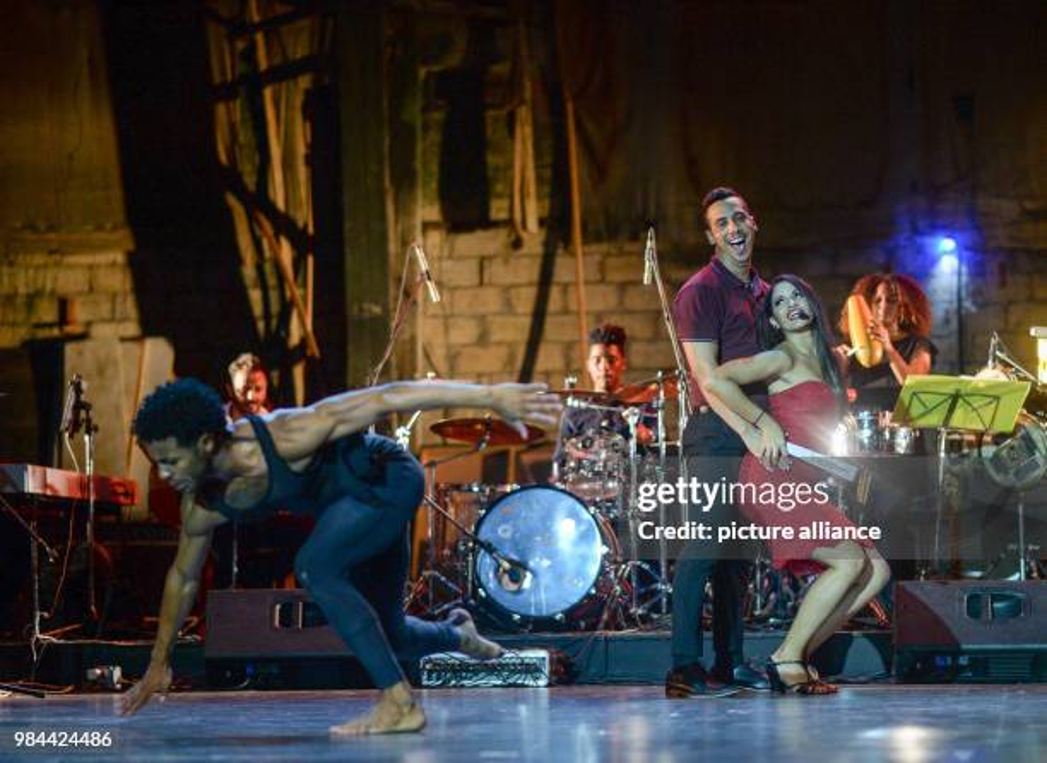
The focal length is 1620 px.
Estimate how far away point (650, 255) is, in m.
8.352
